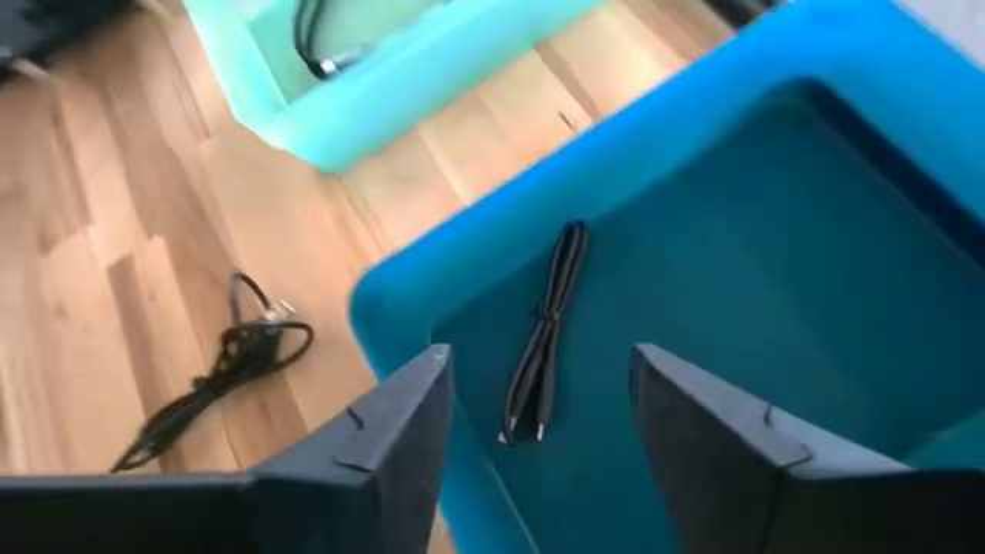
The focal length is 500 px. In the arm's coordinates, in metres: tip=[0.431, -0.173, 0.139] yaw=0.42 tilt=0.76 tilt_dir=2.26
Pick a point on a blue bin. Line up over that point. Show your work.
Blue bin: at (774, 191)
Where the gripper would land: (596, 420)
Gap right in the image ≈ 0.097 m
Gap up in the image ≈ 0.109 m
Image right, in the arm's axes = (cos(yaw), sin(yaw)) = (cos(0.42), sin(0.42)) = (0.913, 0.408)
Image up, in the arm's axes = (-sin(yaw), cos(yaw)) = (-0.408, 0.913)
Move = gap right × image right + gap up × image up = 0.097 × (0.913, 0.408) + 0.109 × (-0.408, 0.913) = (0.044, 0.139) m
New position = tip + move = (0.431, -0.173) + (0.044, 0.139) = (0.475, -0.034) m
Distance to move = √(0.044² + 0.139²) = 0.146 m
Already lined up (within 0.02 m)? 0.146 ≥ 0.02, so no
